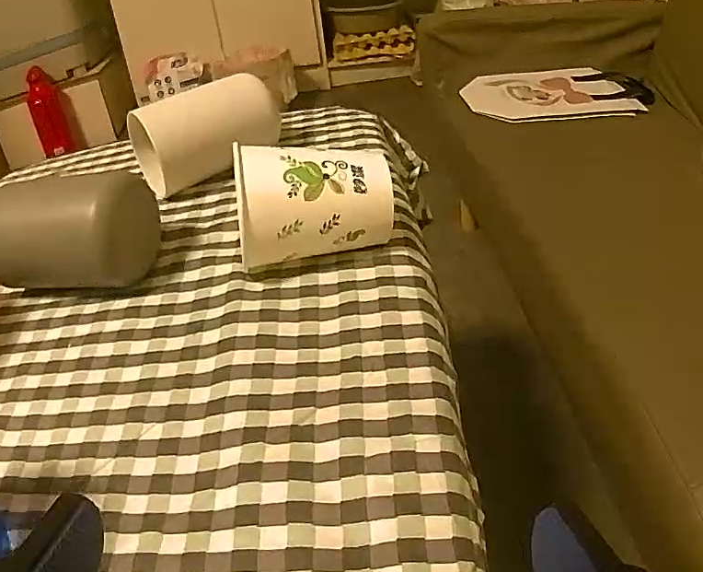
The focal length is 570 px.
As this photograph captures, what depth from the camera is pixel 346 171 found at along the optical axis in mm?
292

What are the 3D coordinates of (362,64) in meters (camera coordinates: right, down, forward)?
(0.046, -0.814, 1.980)

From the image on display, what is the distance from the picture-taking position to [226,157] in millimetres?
402

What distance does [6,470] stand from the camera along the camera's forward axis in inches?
8.74

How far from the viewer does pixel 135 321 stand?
0.298m

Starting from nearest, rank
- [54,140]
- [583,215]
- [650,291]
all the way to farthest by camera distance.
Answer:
[650,291]
[583,215]
[54,140]

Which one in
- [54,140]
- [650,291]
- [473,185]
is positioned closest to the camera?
[650,291]

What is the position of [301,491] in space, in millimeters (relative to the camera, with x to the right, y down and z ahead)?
(-19, 77, 204)

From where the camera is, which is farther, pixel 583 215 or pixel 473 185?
pixel 473 185

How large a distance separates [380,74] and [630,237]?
1.557 metres

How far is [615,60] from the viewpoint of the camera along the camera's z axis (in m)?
1.066

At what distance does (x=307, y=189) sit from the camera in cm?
28.4

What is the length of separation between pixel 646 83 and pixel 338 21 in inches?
48.48

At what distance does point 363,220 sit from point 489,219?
543 mm

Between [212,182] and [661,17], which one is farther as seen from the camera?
[661,17]

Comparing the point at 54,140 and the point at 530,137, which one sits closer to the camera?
the point at 530,137

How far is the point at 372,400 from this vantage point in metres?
0.238

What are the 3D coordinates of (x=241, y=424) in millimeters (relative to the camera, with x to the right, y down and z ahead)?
(-46, 58, 232)

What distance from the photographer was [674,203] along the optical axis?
2.299 ft

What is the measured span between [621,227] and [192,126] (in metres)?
0.537

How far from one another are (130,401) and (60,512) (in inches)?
6.66

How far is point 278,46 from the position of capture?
6.153ft

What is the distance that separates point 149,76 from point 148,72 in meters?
0.027
